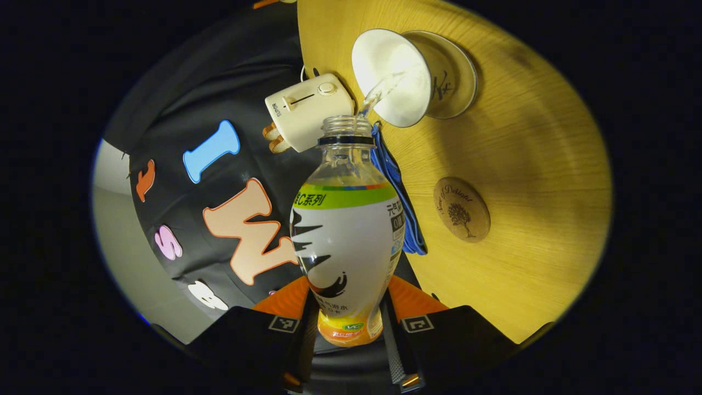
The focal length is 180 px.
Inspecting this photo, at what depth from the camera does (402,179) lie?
0.963 ft

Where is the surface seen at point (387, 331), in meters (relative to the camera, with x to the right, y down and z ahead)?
(0.019, 0.078, 0.067)

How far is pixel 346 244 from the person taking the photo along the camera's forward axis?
71 millimetres

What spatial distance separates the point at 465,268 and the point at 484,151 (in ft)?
0.618

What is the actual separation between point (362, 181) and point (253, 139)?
606mm

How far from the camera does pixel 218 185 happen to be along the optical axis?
0.524 m

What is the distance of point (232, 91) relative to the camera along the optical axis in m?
0.440

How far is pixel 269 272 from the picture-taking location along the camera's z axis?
1.898 ft

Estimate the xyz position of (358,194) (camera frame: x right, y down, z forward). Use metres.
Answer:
(0.004, -0.003, 0.076)

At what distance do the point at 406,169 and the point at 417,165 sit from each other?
0.041 m

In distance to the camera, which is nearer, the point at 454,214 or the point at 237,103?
the point at 454,214

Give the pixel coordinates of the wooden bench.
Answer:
(537, 164)

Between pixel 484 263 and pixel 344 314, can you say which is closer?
pixel 344 314

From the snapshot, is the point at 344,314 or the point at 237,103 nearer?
the point at 344,314

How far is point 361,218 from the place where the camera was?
0.072 metres

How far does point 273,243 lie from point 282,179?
26.1 centimetres

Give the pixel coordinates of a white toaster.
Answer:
(307,109)

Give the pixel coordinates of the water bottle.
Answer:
(346, 241)

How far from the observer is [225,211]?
0.526 metres

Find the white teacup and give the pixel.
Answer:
[392, 77]

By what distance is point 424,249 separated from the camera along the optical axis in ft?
1.095

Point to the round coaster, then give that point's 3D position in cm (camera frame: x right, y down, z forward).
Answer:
(462, 209), at (11.8, 1.1, 16.0)

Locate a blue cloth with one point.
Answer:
(397,186)
